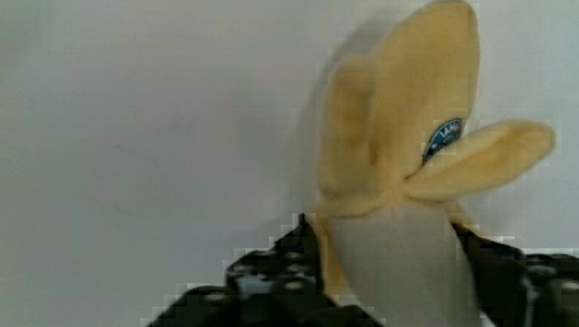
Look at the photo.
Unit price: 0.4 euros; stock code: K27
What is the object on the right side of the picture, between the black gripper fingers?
It looks like a soft toy banana with its peel opened.

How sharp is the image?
The image is rather soft and grainy, with blocky compression marks around some edges.

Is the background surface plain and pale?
Yes, it is.

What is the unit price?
The unit price is 0.4 euros.

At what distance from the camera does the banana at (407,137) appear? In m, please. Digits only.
0.166

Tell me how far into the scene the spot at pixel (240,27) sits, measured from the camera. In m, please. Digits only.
0.168

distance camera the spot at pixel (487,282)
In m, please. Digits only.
0.138

